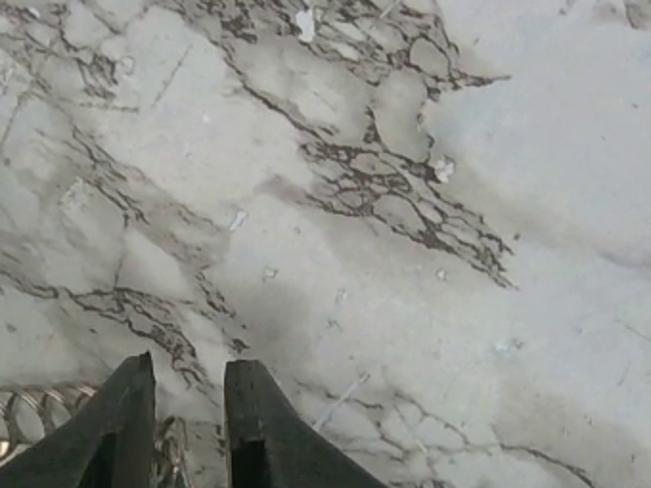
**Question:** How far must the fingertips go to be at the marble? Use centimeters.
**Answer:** 10.9

